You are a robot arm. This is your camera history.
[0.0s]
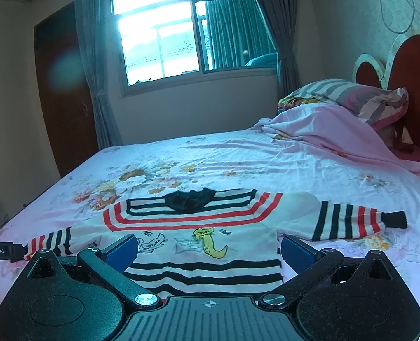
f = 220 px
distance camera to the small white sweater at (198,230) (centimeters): 51
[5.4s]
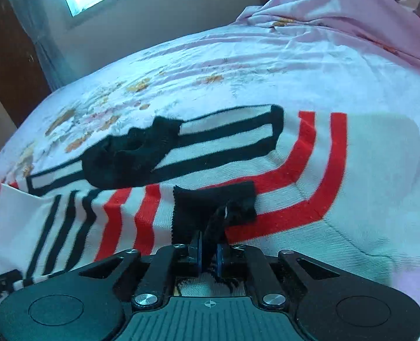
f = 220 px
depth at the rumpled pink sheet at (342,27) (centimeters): 40
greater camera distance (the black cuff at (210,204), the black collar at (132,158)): black collar
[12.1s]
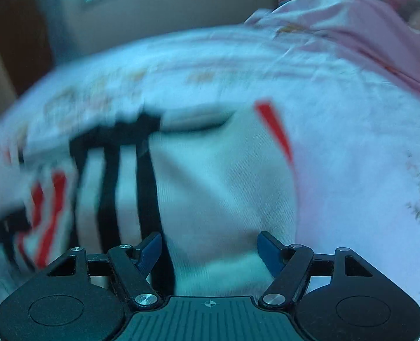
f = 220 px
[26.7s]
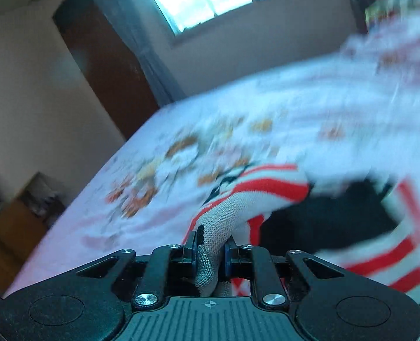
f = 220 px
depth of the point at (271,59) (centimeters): 150
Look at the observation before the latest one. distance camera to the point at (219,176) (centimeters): 18
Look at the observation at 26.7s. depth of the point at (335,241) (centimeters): 20
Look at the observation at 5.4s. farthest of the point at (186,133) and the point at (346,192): point at (186,133)
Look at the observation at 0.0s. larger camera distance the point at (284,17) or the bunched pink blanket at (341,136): point at (284,17)
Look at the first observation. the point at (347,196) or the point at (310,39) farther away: point at (310,39)
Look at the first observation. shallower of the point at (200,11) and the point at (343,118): point at (343,118)
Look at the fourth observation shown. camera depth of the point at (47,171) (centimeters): 176
